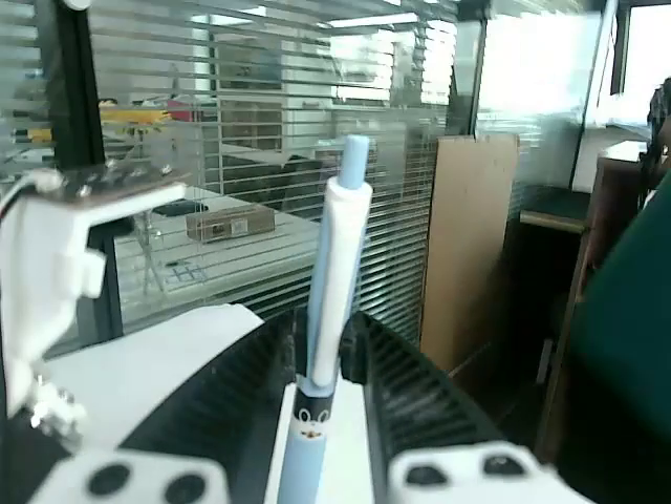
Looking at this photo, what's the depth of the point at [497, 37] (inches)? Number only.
49.7
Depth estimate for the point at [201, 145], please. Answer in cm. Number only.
75.3
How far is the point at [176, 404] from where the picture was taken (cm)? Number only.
9.2
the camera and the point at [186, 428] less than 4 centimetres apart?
no
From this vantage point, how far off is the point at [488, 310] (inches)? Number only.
62.0
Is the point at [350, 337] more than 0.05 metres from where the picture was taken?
yes
